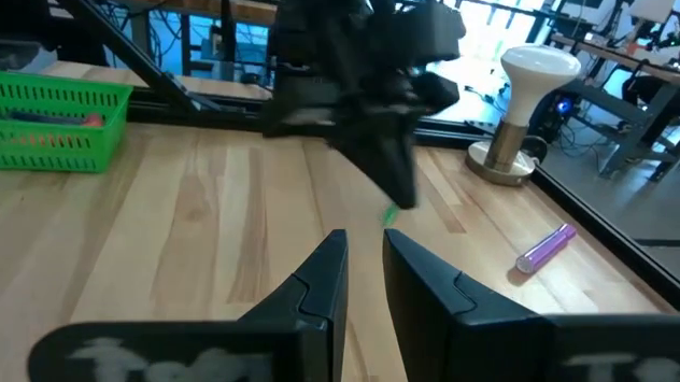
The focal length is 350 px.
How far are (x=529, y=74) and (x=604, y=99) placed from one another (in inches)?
121.59

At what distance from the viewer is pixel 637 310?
1.122 ft

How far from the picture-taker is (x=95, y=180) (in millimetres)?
338

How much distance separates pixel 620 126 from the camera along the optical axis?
2.922m

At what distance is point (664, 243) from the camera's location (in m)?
2.083

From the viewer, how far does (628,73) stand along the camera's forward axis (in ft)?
9.372

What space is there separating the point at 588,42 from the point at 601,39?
121 millimetres

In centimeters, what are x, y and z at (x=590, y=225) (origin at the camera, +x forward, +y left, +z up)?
(44.2, -31.6, -4.4)

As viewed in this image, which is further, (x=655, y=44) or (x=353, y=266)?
(x=655, y=44)

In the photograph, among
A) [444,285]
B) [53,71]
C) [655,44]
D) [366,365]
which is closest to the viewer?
[444,285]

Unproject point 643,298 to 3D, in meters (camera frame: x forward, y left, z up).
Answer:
(0.359, -0.311, -0.110)

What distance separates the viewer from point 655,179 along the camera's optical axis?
2906mm

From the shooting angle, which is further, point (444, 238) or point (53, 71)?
point (53, 71)

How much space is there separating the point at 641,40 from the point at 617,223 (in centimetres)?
157.8

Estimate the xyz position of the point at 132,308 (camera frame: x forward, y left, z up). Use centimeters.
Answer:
(24.1, 14.3, -8.1)

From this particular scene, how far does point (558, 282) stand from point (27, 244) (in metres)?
0.471

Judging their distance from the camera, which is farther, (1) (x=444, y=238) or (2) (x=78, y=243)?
(1) (x=444, y=238)

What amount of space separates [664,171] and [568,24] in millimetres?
1571

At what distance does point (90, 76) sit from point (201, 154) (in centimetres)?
26.8

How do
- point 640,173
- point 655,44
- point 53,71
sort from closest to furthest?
point 53,71 < point 655,44 < point 640,173

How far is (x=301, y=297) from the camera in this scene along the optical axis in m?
0.065

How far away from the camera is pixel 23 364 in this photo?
0.656 feet

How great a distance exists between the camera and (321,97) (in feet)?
0.703
